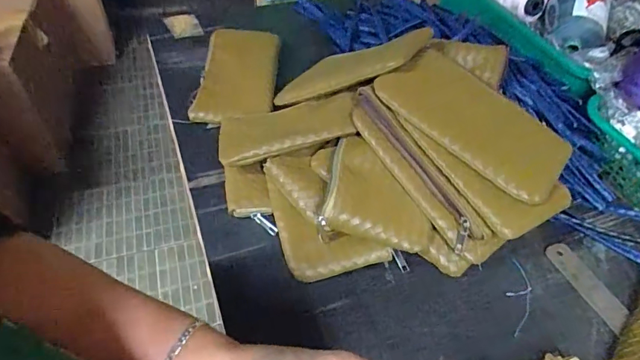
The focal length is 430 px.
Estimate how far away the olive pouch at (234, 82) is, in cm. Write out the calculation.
Opposite edges: (219, 29), (218, 124)
True size: about 14.1 cm
Size in pixels = sqrt((219 - 218)^2 + (124 - 29)^2) = 95 px
Distance from the camera = focal length * true size / size in pixels = 430 * 14.1 / 95 = 63.8 cm
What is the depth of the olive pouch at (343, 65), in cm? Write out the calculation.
Opposite edges: (277, 94), (432, 36)
True size: about 21.4 cm
Size in pixels = sqrt((432 - 277)^2 + (94 - 36)^2) = 165 px
Distance from the camera = focal length * true size / size in pixels = 430 * 21.4 / 165 = 55.8 cm
